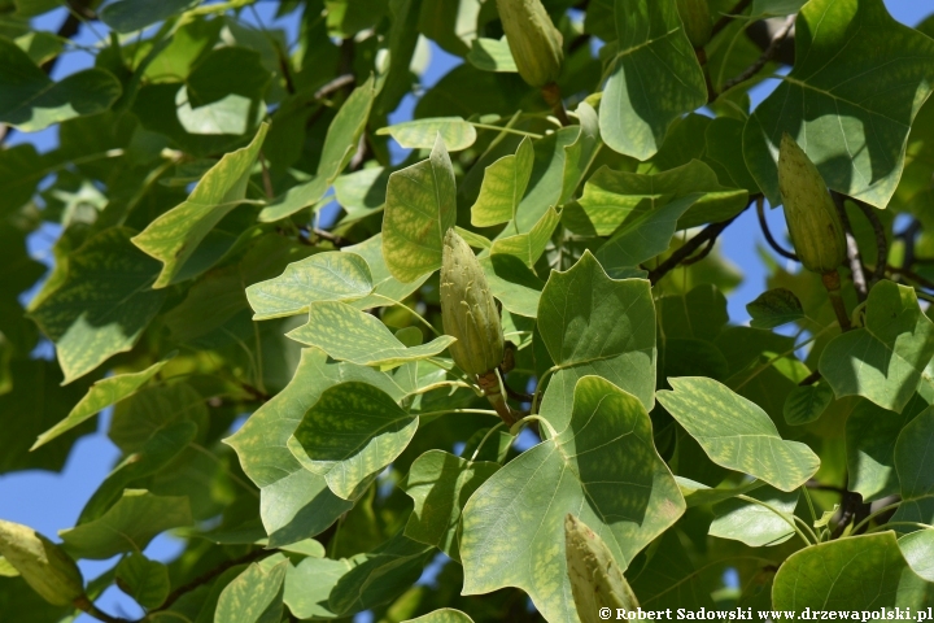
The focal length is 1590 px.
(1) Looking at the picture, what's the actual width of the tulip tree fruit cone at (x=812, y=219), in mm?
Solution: 19 millimeters.
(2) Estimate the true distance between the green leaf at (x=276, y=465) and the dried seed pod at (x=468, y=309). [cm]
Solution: 11.3 centimeters.
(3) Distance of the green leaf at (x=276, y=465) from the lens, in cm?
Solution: 60.1 centimeters.
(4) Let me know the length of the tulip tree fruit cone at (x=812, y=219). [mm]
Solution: 76 millimeters.
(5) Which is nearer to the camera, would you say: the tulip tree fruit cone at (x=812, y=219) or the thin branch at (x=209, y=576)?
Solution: The tulip tree fruit cone.
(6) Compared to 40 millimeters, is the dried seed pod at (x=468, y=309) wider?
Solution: No.
